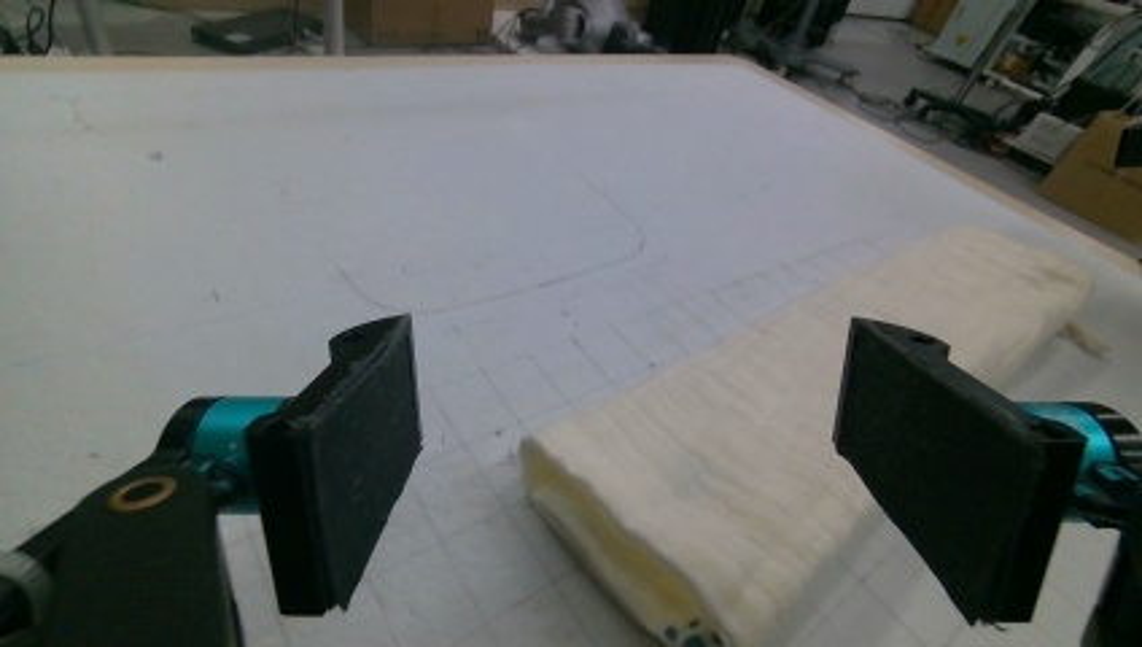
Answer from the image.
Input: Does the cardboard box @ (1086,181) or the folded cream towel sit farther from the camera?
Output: Of the cardboard box @ (1086,181) and the folded cream towel, the one farther from the camera is the cardboard box.
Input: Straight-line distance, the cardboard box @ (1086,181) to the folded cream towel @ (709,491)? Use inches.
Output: Straight-line distance, the cardboard box @ (1086,181) to the folded cream towel @ (709,491): 132.9 inches.
